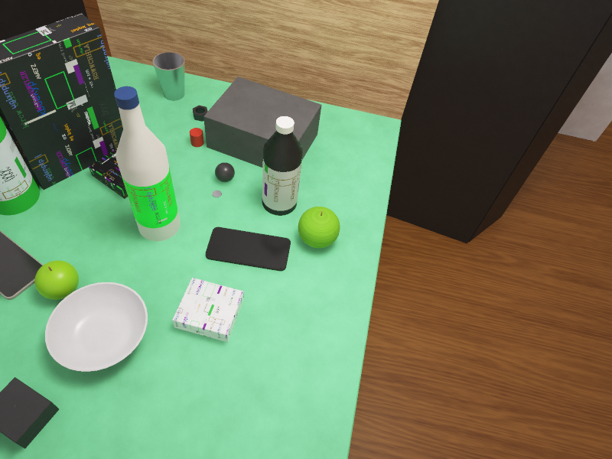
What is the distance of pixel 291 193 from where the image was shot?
896mm

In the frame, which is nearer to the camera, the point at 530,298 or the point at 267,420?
the point at 267,420

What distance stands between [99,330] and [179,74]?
23.06 inches

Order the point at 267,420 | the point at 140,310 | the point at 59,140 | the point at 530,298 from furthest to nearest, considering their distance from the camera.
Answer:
the point at 530,298 → the point at 59,140 → the point at 140,310 → the point at 267,420

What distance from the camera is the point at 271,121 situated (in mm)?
972

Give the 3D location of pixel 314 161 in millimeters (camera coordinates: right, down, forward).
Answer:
(17, -146, 1036)

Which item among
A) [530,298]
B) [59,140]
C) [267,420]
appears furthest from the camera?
[530,298]

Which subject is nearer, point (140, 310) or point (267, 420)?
point (267, 420)

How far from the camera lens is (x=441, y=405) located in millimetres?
1349

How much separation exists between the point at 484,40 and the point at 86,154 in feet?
3.09

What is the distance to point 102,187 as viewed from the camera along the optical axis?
94.1cm

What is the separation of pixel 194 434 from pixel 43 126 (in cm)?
58.2

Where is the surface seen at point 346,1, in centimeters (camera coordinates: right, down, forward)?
(9.2, -51.1, 107.4)

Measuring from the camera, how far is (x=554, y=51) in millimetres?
1116

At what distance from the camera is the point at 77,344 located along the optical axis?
74.5 cm

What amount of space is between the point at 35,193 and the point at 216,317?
43.9 cm

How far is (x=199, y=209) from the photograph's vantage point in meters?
0.93

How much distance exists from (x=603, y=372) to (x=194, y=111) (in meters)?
1.40

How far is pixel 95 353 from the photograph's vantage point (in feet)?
2.43

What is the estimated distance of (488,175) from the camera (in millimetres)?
1447

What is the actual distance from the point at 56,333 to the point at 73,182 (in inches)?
13.26

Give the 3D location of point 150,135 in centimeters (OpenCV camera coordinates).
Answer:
(-23.5, -14.2, 72.2)

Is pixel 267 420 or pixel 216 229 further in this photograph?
pixel 216 229
